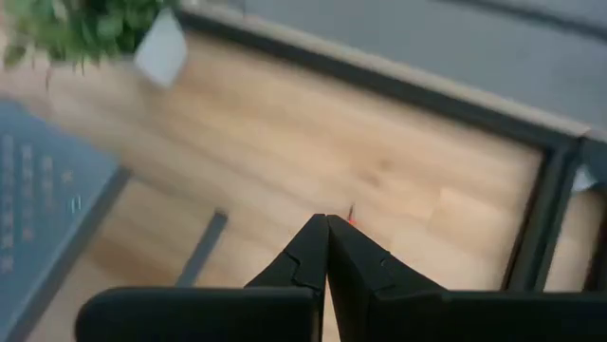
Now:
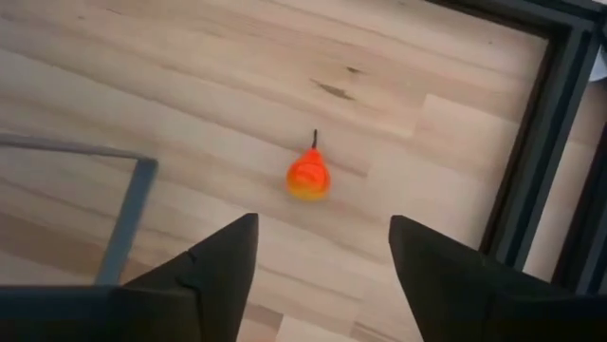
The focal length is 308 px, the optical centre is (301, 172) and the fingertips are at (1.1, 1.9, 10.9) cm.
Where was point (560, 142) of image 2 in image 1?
[553, 235]
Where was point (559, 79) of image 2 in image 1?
[549, 186]
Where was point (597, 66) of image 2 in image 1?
[580, 178]
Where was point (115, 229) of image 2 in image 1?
[189, 261]
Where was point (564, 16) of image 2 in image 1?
[548, 140]
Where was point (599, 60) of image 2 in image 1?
[582, 174]
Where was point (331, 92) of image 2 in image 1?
[365, 179]
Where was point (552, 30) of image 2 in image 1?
[542, 148]
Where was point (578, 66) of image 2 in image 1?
[562, 179]
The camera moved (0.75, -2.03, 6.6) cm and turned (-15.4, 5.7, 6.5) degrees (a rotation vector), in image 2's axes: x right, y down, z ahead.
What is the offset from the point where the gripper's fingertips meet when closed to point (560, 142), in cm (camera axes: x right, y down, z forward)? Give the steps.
Match in image 1: (553, 235)
Lens distortion: small
Corrected for the turn = (553, 235) rotated by (15.4, -5.7, -6.5) degrees = (505, 125)
Disparity in x = 505 − 560 = -55 px
Pixels from centre = 505 − 301 = 204 px
Depth = (focal length × move right − pixels from centre × move ahead) ÷ disparity = (308 × 0.75 − 204 × 6.6) ÷ (-55) = (231 − 1346.4) ÷ (-55) = -1115.4 ÷ (-55) = 20.3 cm
Right of the camera ≈ 17.3 cm
Down from the camera ≈ -2.0 cm
From the fingertips = (right, down, depth) − fingertips = (17.3, -2.0, 20.3) − (1.1, 1.9, 10.9) = (16.2, -3.9, 9.4) cm
Is that point where the fingertips would close? no
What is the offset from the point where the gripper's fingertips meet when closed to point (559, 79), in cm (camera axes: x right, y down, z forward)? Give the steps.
Match in image 1: (549, 186)
Lens distortion: small
Corrected for the turn = (549, 186) rotated by (15.4, -5.7, -6.5) degrees = (505, 78)
Disparity in x = 505 − 559 = -54 px
Pixels from centre = 505 − 301 = 204 px
Depth = (focal length × move right − pixels from centre × move ahead) ÷ disparity = (308 × 0.75 − 204 × 6.6) ÷ (-54) = (231 − 1346.4) ÷ (-54) = -1115.4 ÷ (-54) = 20.7 cm
Right of the camera ≈ 17.6 cm
Down from the camera ≈ -6.3 cm
From the fingertips = (right, down, depth) − fingertips = (17.6, -6.3, 20.7) − (1.1, 1.9, 10.9) = (16.5, -8.2, 9.8) cm
Is that point where the fingertips would close? no
